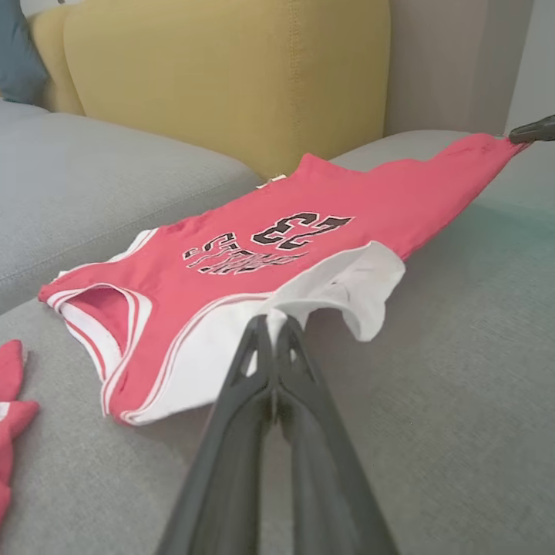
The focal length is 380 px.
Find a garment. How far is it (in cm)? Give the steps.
Position in the image: (157, 305)
Edges: (94, 361), (499, 171)
Size in pixels = √((499 - 94)² + (361 - 171)²) = 447 px
True size ≈ 37.3 cm
Depth = focal length · true size / size in pixels = 380 · 37.3 / 447 = 31.7 cm
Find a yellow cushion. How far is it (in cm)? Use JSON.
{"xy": [250, 78], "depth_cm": 69.5}
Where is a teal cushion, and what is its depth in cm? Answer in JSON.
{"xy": [3, 25], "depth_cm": 137.1}
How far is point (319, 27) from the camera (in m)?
0.622
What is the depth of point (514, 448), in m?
0.220
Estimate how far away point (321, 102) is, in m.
0.690
